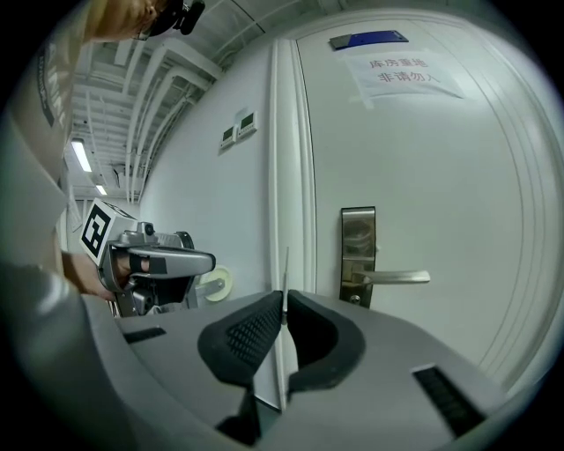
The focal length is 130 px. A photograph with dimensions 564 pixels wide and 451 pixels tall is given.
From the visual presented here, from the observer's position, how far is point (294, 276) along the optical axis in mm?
313

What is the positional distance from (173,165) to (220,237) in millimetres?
1076

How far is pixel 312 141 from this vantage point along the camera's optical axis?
30.5 cm

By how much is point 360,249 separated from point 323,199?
135 mm

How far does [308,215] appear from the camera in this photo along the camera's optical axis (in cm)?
30.7

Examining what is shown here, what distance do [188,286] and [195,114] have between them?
1309mm

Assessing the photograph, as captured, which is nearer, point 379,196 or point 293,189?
point 379,196

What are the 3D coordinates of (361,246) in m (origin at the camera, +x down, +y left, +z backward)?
(0.044, -0.157, -0.243)

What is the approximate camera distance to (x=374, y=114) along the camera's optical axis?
0.22m

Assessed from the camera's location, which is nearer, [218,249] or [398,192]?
[398,192]

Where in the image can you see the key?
(285, 286)

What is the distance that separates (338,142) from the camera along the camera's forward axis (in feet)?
0.89

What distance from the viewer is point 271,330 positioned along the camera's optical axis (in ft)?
0.27

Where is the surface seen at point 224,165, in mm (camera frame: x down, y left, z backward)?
(-241, 241, -486)

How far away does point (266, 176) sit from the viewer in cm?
37.0

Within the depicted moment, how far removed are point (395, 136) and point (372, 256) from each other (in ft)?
0.87

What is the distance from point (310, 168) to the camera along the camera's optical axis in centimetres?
30.6

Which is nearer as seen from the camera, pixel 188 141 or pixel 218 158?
pixel 218 158
